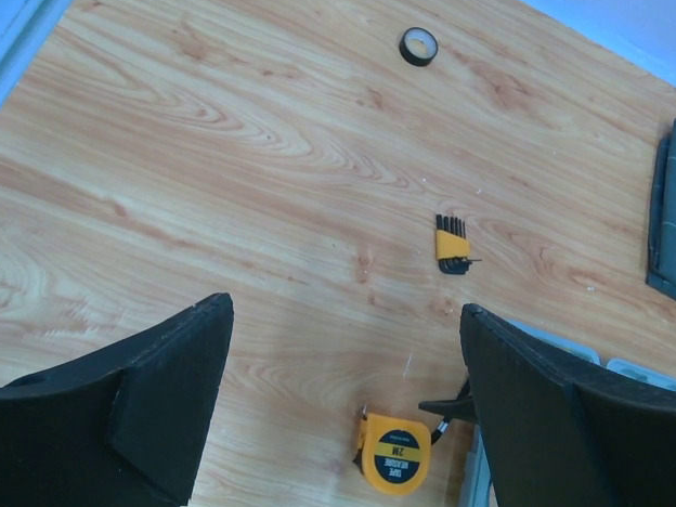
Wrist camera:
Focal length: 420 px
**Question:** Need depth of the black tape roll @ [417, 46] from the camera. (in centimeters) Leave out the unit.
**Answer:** 46.9

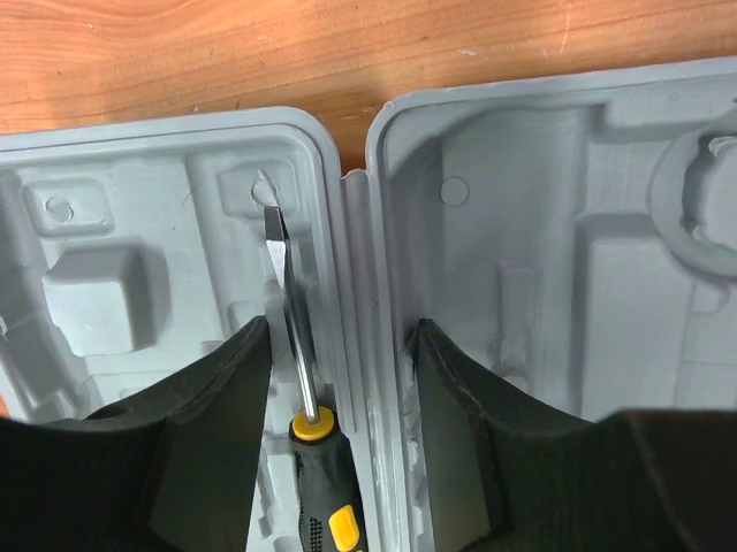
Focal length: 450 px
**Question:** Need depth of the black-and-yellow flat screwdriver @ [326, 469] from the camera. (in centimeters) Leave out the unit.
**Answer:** 15.1

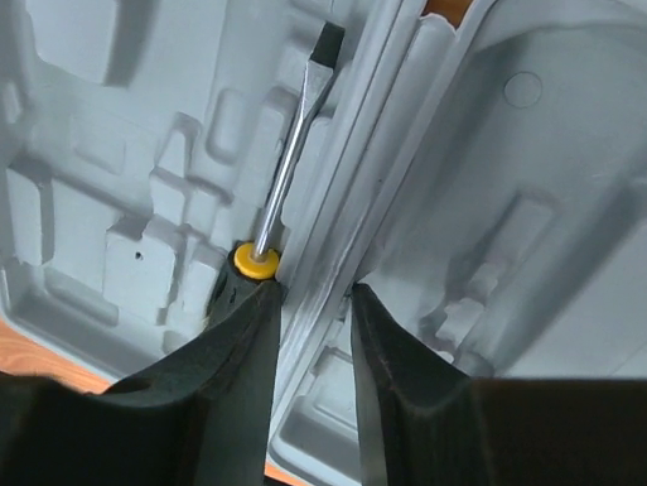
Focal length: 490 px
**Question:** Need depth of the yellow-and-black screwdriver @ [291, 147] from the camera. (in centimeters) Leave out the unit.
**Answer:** 13.4

